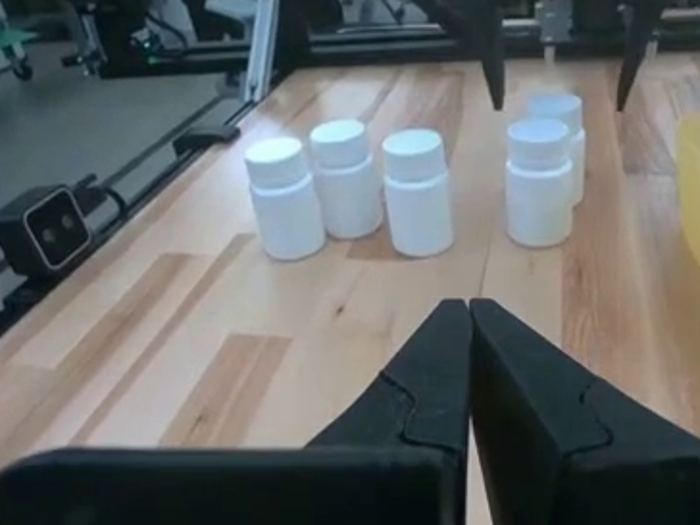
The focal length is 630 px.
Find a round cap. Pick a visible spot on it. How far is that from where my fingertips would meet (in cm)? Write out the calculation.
Where the fingertips would meet: at (472, 321), depth: about 10.9 cm
Round cap: at (412, 147), depth: about 35.9 cm
Forward = object depth - fingertip depth = 35.9 - 10.9 = 25.0 cm
Right of the fingertips: about -1.0 cm
Down from the fingertips: about -5.8 cm
Straight-line distance = sqrt(forward^2 + right^2 + down^2) = sqrt(25.0^2 + (-1.0)^2 + (-5.8)^2) = 25.7 cm
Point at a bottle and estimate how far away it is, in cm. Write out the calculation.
Location: (279, 175)
Opposite edges: (270, 139), (299, 259)
Apparent span = sqrt((299 - 270)^2 + (259 - 139)^2) = 123 px
Actual span: about 7.7 cm
Distance = focal length * actual span / apparent span = 630 * 7.7 / 123 = 39.4 cm
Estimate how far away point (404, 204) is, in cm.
37.0
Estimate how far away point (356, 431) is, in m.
0.062
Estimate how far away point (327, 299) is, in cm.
36.1
